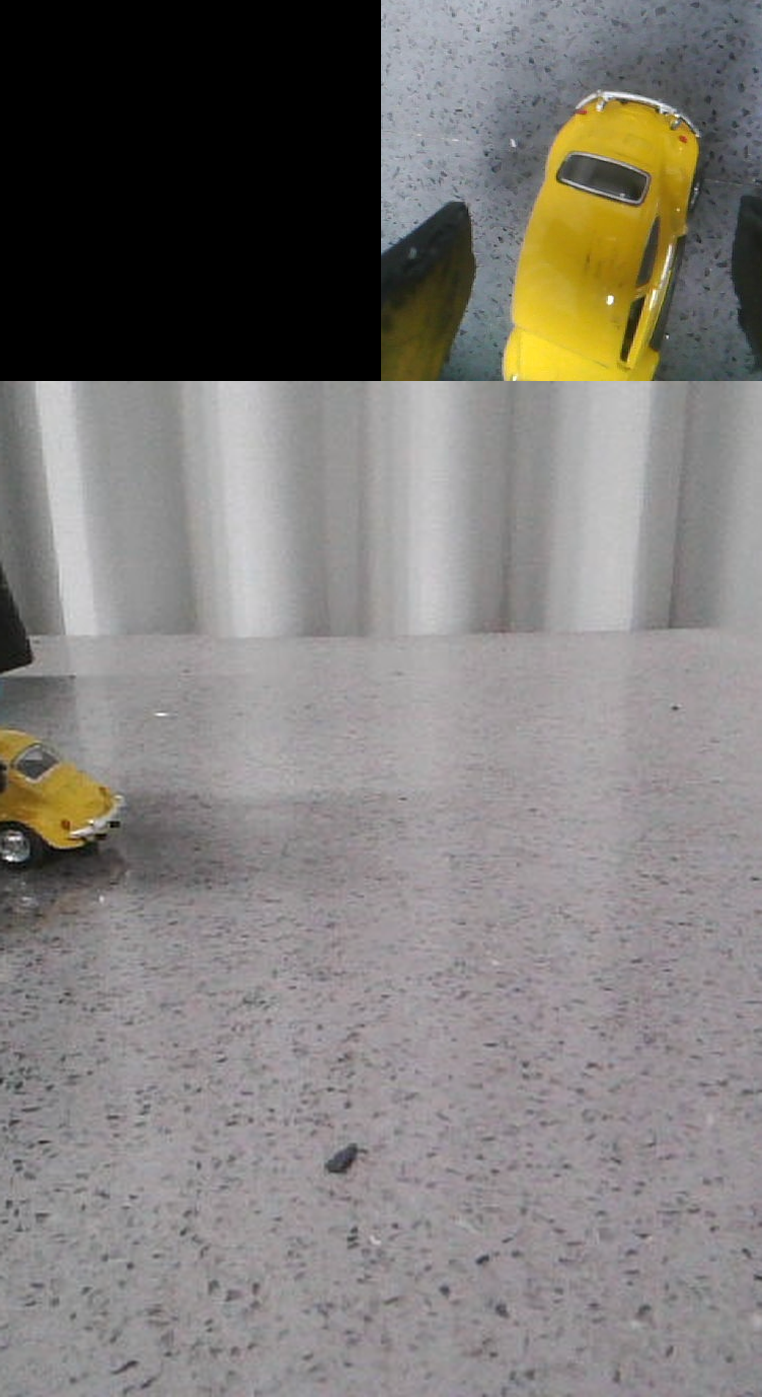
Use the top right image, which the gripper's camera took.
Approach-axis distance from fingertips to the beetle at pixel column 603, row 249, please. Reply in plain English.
Around 0.009 m forward.

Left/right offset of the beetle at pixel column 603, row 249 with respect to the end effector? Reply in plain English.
My estimate is 0.002 m to the right.

